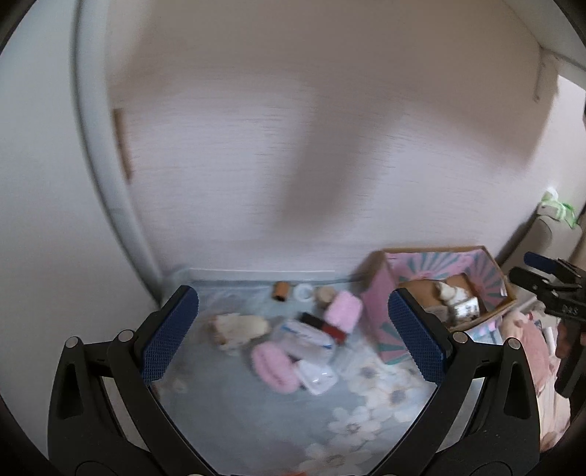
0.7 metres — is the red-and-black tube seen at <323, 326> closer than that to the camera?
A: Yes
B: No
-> A: Yes
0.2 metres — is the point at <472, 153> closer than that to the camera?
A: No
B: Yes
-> A: No
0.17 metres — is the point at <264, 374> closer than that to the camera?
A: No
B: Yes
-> A: No
